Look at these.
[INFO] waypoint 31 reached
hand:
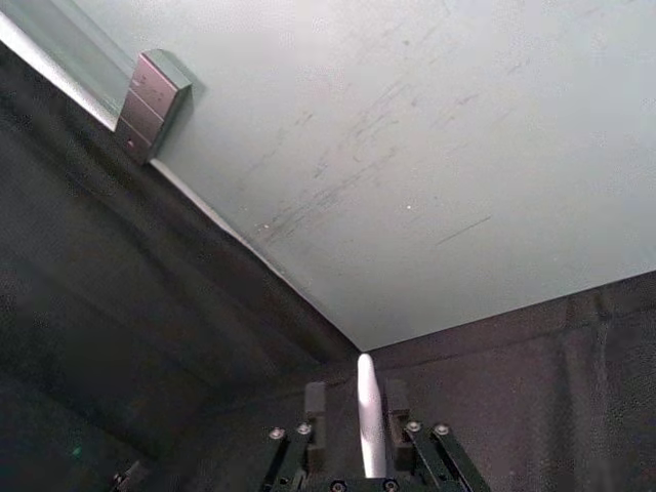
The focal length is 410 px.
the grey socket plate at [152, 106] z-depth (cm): 77.9
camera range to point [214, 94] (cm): 75.1
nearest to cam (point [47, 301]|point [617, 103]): point [617, 103]
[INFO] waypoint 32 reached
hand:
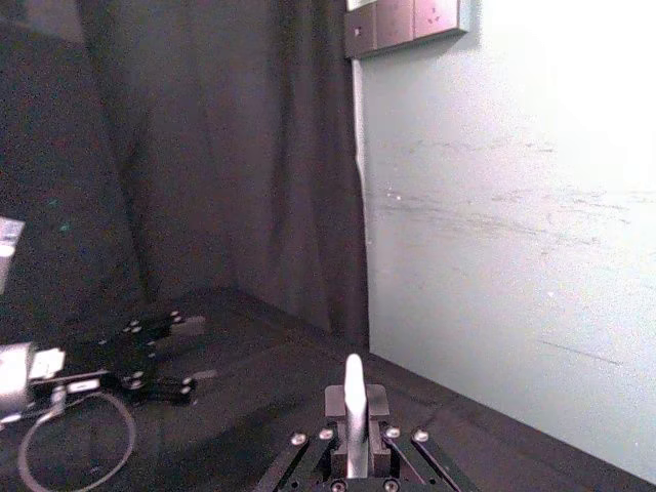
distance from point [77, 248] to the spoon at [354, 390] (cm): 75.2
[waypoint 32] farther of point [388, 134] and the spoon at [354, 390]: point [388, 134]
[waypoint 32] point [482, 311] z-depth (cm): 78.0
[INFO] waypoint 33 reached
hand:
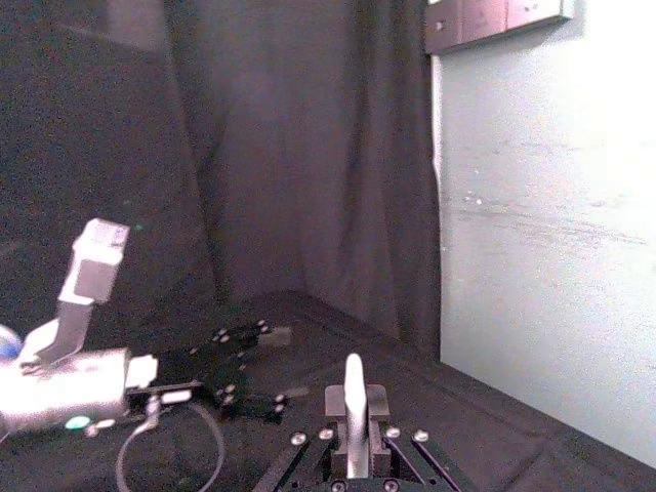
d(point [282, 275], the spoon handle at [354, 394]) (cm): 75.2
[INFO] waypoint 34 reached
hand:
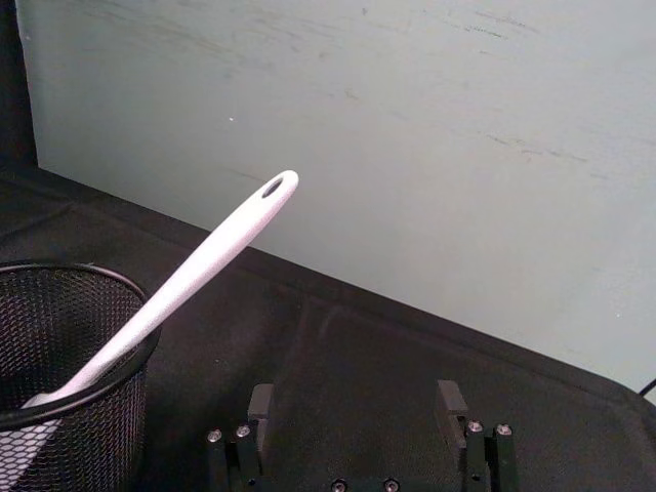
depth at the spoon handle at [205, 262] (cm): 15.8
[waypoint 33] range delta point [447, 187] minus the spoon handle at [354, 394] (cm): 72.4
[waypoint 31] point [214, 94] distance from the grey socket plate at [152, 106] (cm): 13.3
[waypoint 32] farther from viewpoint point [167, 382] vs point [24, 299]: point [24, 299]
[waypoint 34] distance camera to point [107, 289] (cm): 19.4
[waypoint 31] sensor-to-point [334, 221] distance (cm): 83.2
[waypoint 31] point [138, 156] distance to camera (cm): 90.0
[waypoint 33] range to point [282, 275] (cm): 89.0
